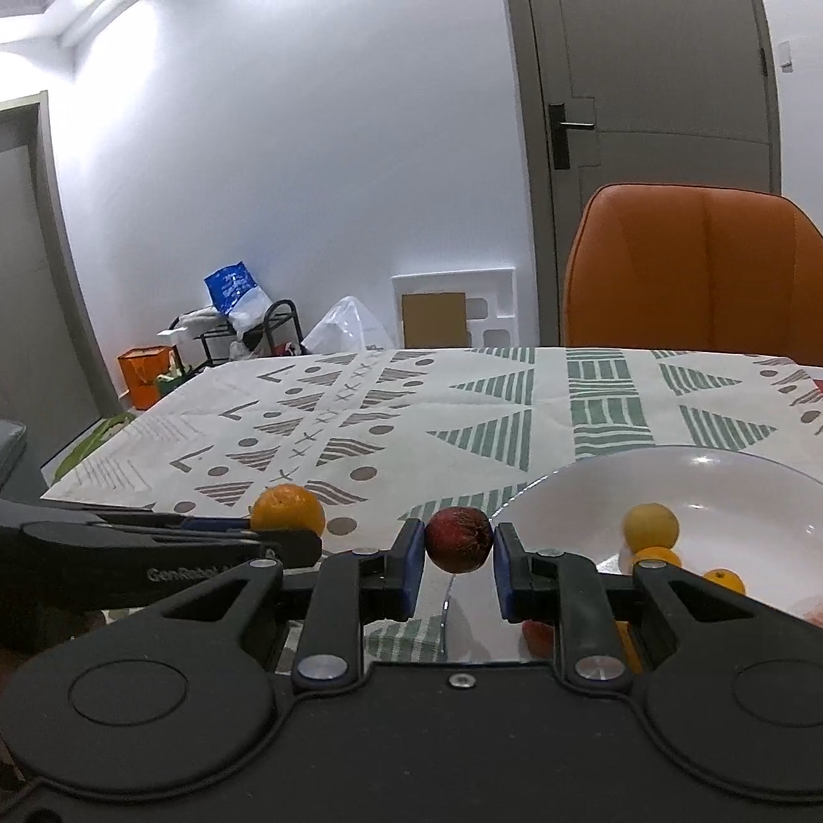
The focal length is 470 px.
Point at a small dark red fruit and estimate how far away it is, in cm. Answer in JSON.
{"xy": [459, 539], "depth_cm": 12.8}
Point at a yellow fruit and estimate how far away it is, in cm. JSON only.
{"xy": [651, 525], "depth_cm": 21.2}
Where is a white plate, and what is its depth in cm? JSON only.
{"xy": [765, 494], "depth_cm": 21.1}
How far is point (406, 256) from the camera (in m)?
1.701
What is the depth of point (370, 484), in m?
0.304
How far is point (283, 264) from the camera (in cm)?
181.8
